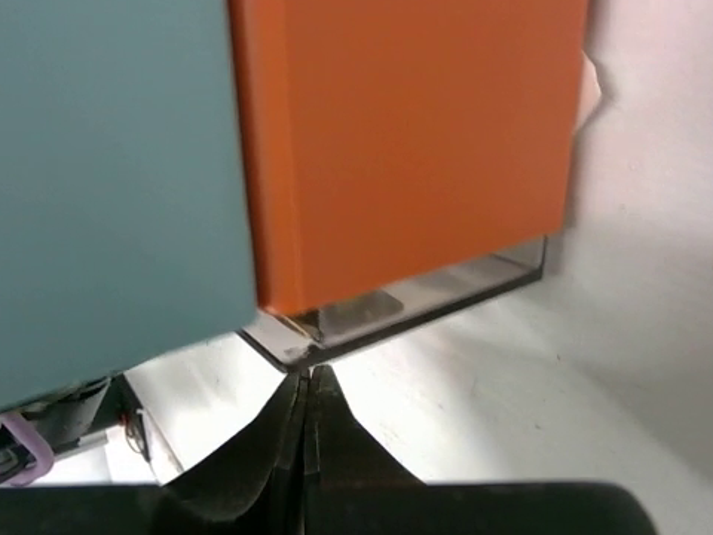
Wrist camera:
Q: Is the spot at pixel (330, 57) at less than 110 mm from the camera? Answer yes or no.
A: yes
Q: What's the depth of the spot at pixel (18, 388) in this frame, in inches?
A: Roughly 2.8 in from the viewpoint.
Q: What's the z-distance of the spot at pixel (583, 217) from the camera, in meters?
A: Around 0.130 m.
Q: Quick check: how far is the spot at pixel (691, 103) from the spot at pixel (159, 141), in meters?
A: 0.091 m or so.
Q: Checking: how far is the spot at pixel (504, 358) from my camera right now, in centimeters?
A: 16.0 cm from the camera.
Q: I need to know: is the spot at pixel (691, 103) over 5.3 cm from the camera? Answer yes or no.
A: yes
